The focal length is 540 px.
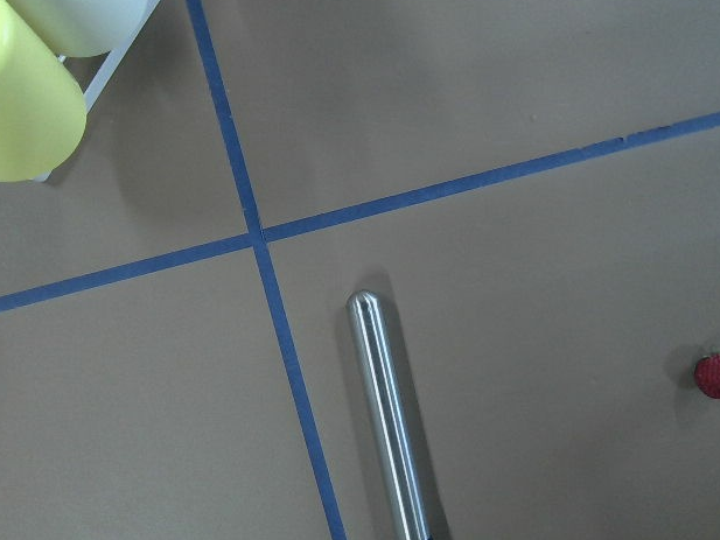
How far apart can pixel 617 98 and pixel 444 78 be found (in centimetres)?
12.3

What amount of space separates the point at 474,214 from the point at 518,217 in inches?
1.23

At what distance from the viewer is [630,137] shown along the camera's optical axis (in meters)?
0.380

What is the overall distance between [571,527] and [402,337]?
0.608 ft

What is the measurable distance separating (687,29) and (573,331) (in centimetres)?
22.7

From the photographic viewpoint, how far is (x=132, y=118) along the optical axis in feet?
1.191

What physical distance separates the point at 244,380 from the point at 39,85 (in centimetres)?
21.3

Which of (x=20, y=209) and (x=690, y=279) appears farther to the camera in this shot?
(x=690, y=279)

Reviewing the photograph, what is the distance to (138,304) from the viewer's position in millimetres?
367

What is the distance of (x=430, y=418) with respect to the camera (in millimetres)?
380

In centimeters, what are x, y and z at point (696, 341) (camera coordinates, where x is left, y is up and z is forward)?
(-24.1, -5.1, 38.7)

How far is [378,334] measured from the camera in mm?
359

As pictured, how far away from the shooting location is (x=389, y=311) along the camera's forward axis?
0.376 m

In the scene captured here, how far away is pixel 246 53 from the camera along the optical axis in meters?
0.366

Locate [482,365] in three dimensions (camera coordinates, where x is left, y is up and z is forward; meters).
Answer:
(-0.086, -0.067, 0.381)

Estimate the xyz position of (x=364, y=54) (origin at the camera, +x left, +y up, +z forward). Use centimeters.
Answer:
(-0.3, 14.6, 36.9)

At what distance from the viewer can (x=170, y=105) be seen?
0.364 meters

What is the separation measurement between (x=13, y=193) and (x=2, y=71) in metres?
0.161

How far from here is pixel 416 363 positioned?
37.8cm
